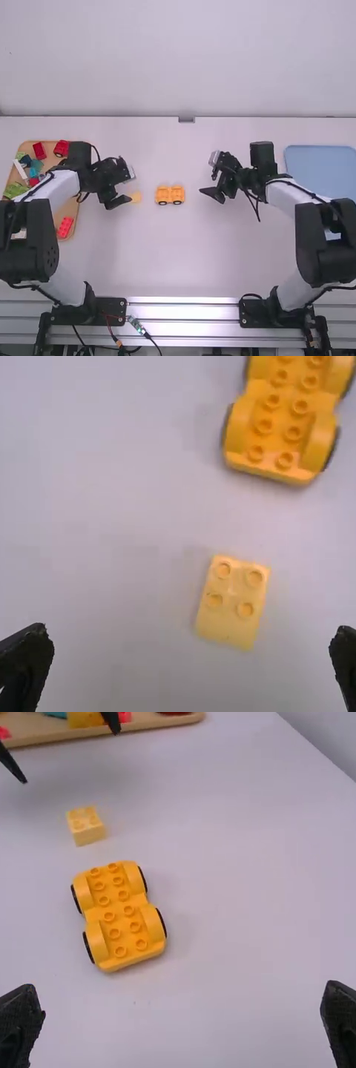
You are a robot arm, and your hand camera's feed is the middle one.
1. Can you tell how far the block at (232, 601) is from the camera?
Close to 15 centimetres.
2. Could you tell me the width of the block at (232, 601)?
I'd say 3 centimetres.
